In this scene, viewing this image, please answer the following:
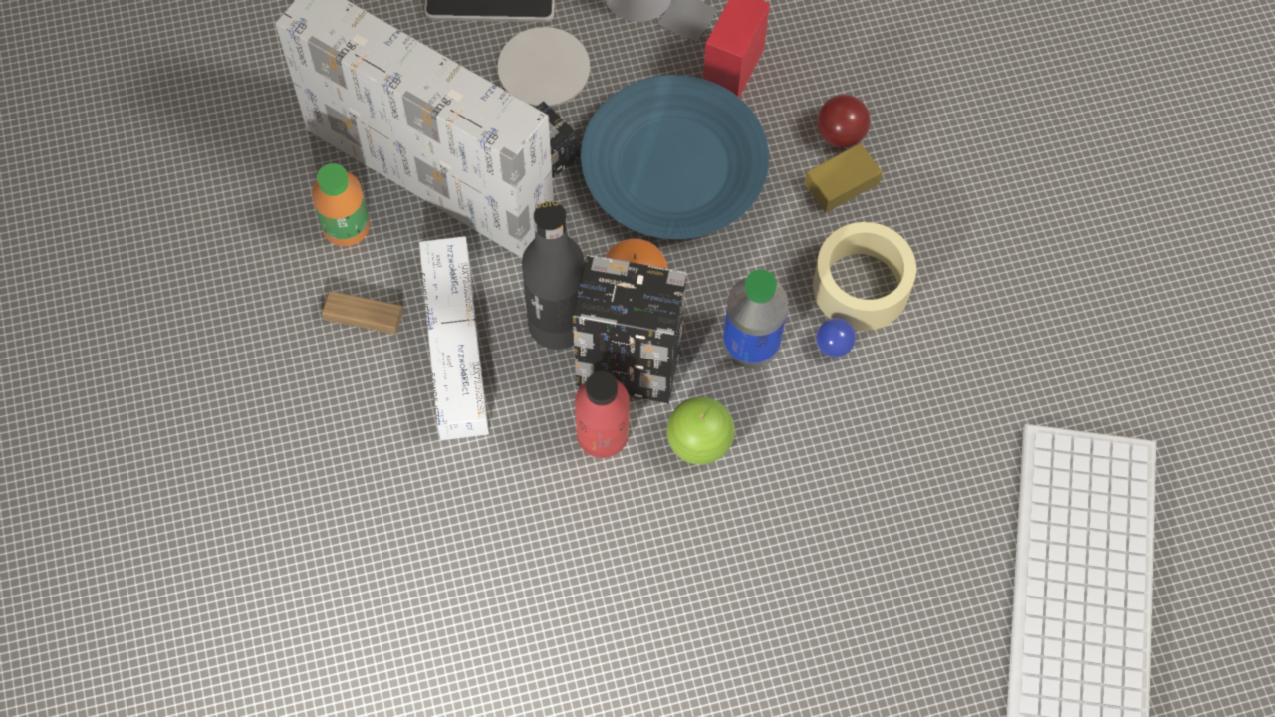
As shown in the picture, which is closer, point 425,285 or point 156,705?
point 156,705

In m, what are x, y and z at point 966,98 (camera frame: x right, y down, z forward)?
(0.357, -0.282, 1.983)

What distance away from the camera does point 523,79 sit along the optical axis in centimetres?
198.2

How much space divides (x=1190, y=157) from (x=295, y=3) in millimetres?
950

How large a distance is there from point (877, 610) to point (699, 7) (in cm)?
70.5

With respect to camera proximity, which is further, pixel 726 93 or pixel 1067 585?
pixel 726 93

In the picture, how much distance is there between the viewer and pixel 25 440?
1.812 m

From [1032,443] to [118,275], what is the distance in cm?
94.5

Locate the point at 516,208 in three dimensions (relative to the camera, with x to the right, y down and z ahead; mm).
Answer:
(-119, -148, 1801)

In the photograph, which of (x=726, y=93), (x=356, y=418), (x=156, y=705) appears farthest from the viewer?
(x=726, y=93)

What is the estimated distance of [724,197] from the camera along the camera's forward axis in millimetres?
1921

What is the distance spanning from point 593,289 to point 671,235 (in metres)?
0.212

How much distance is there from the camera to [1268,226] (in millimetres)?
1923

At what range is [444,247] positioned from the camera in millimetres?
1858

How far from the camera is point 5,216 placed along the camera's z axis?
1912 millimetres

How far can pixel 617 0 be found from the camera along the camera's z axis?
6.543 ft

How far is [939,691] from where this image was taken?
1720mm

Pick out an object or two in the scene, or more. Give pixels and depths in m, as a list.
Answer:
- tile [687, 18]: 2.017 m
- box [630, 325]: 1.683 m
